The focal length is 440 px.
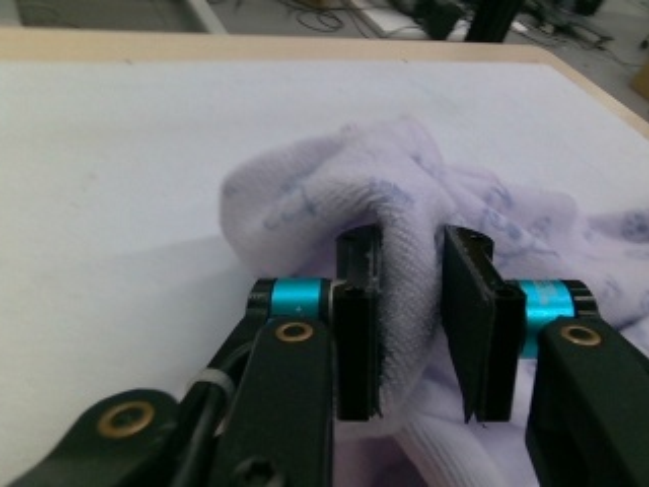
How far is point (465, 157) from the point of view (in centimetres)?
27.3

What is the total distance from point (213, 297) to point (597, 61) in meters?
3.16

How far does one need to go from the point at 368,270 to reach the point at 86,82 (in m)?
0.22

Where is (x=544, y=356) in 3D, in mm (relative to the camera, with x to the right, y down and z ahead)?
(33, 17, 64)

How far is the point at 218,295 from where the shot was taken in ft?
0.55

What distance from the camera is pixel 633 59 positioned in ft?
9.16

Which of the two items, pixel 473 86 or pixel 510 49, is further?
pixel 510 49

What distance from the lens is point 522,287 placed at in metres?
0.07

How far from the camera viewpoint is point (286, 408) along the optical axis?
5.2cm

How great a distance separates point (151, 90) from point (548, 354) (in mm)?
240

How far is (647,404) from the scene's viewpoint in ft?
0.16

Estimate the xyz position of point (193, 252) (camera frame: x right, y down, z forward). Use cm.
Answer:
(-5.1, 0.4, 17.9)

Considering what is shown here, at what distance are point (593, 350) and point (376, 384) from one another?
1.44 inches

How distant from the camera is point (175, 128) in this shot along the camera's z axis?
22.7 centimetres

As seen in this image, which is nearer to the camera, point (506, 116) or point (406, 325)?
point (406, 325)

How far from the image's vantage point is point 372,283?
3.07 inches

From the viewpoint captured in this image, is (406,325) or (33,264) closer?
(406,325)

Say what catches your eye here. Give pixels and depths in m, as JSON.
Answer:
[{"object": "cloth", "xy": [404, 274], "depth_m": 0.087}]
